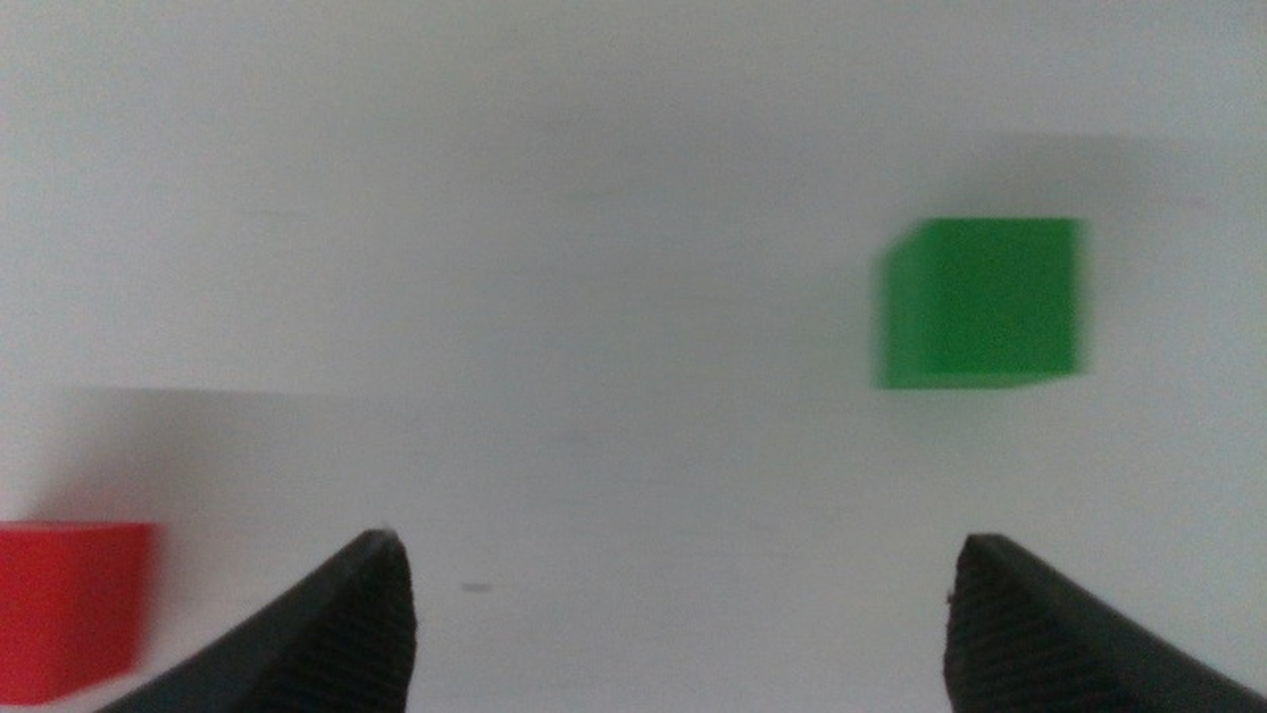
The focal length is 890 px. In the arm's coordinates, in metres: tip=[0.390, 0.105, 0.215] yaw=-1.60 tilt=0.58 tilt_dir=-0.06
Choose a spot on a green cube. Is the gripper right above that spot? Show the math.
Green cube: at (978, 270)
Going straight down, the gripper lands at: (638, 584)
Error right in the image ≈ 0.104 m
Error up in the image ≈ 0.096 m
Image right, in the arm's axes = (cos(yaw), sin(yaw)) = (cos(-1.60), sin(-1.60)) = (-0.029, -1.000)
Image up, in the arm's axes = (-sin(yaw), cos(yaw)) = (1.000, -0.029)
Move = error right × image right + error up × image up = 0.104 × (-0.029, -1.000) + 0.096 × (1.000, -0.029) = (0.093, -0.107) m
Goal = tip + move = (0.390, 0.105) + (0.093, -0.107) = (0.483, -0.002) m
Length of the move = √(0.093² + (-0.107)²) = 0.142 m
Lined up (within 0.02 m)? 0.142 ≥ 0.02, so no
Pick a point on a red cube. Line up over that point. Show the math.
Red cube: at (76, 565)
Going straight down, the gripper lands at: (638, 584)
Error right in the image ≈ -0.167 m
Error up in the image ≈ 0.005 m
Image right, in the arm's axes = (cos(yaw), sin(yaw)) = (cos(-1.60), sin(-1.60)) = (-0.029, -1.000)
Image up, in the arm's axes = (-sin(yaw), cos(yaw)) = (1.000, -0.029)
Move = error right × image right + error up × image up = -0.167 × (-0.029, -1.000) + 0.005 × (1.000, -0.029) = (0.010, 0.167) m
Goal = tip + move = (0.390, 0.105) + (0.010, 0.167) = (0.400, 0.272) m
Length of the move = √(0.010² + 0.167²) = 0.167 m
Lined up before moving (within 0.02 m)? 0.167 ≥ 0.02, so no
